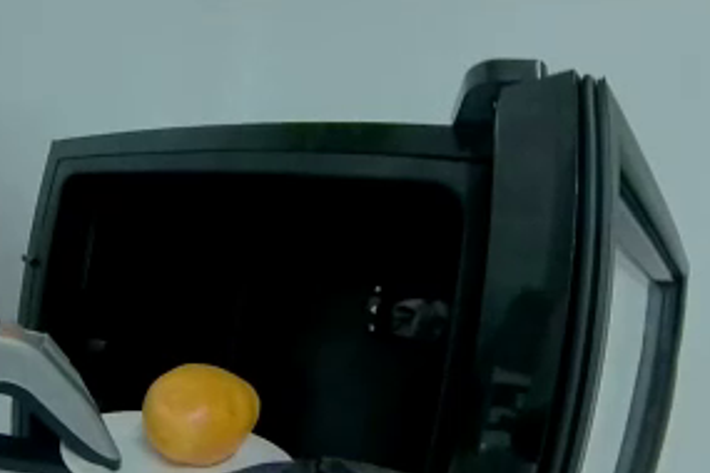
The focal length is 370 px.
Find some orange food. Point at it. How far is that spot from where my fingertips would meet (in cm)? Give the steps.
Where the fingertips would meet: at (300, 464), depth ≈ 10.7 cm
Orange food: at (203, 412), depth ≈ 21.1 cm
Ahead = object depth − fingertip depth = 21.1 − 10.7 = 10.4 cm
Right of the fingertips ≈ -6.5 cm
Down from the fingertips ≈ 2.1 cm
Distance = √(ahead² + right² + down²) = √(10.4² + (-6.5)² + 2.1²) = 12.4 cm
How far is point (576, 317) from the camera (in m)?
0.113
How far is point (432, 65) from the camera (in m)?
0.563
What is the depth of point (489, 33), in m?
0.543
